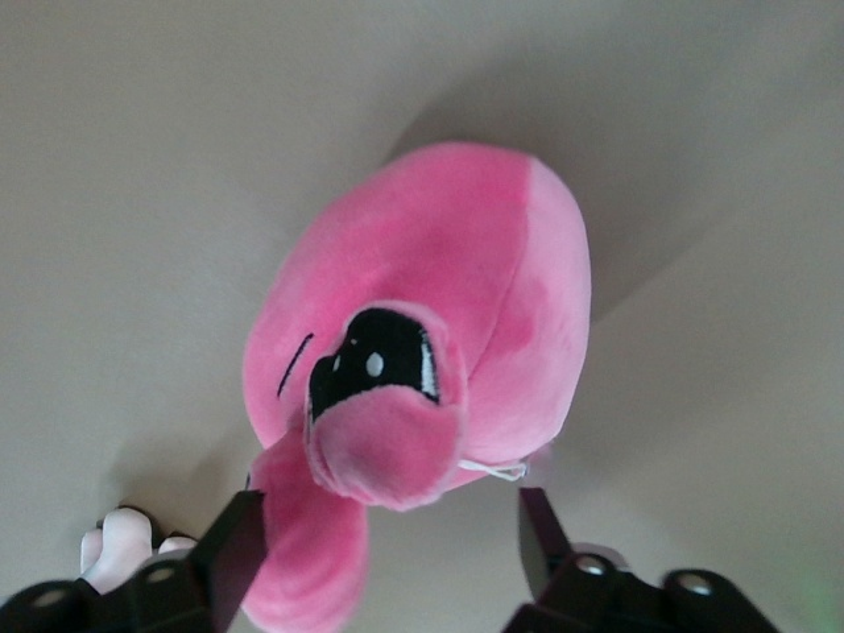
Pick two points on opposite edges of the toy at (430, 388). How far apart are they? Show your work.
Actual size ≈ 14.0 cm
Endpoints: (243, 387), (574, 389)
Size in pixels = √((574 − 243)² + (389 − 387)²) = 331 px
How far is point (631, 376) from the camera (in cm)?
32.6
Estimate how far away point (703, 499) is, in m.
0.372
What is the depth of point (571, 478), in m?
0.378
